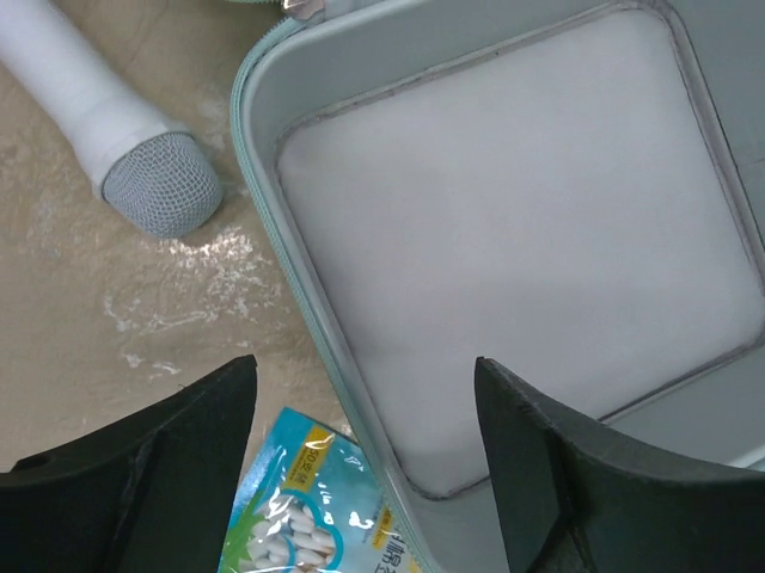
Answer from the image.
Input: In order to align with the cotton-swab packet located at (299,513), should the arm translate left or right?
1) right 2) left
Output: 2)
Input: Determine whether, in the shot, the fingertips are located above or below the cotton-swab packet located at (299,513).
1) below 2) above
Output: 2)
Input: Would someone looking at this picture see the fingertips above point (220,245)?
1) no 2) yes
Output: 1)
